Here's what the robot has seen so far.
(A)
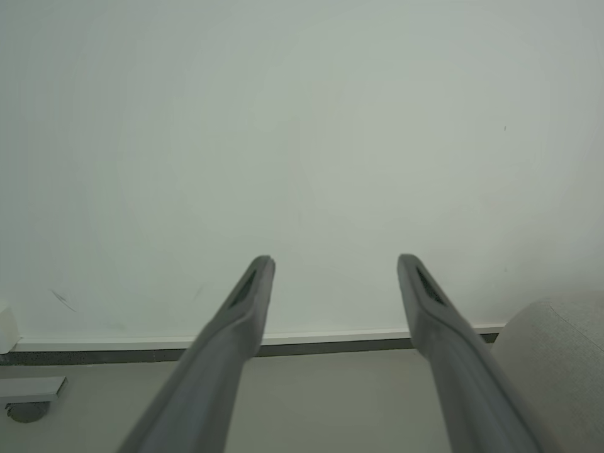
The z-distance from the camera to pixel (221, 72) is 20 inches.
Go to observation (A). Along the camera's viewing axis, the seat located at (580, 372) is 16 inches out.
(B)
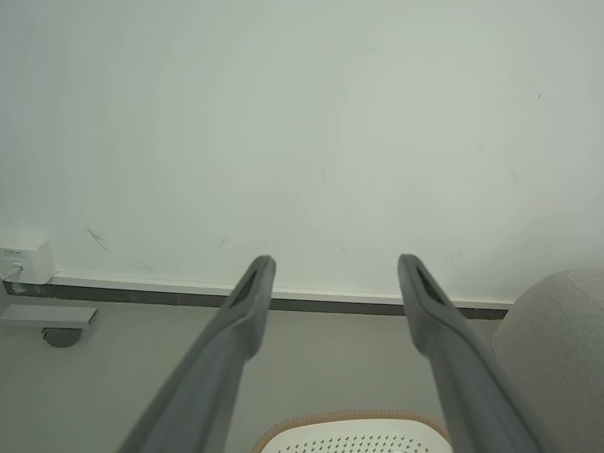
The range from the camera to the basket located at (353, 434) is 17 inches.
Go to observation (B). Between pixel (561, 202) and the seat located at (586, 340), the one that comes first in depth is the seat located at (586, 340).
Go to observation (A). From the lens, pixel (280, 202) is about 24 inches away.
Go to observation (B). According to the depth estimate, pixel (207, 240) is 28 inches from the camera.
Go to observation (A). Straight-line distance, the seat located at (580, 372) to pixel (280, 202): 23 inches.
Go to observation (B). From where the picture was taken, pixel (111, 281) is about 29 inches away.
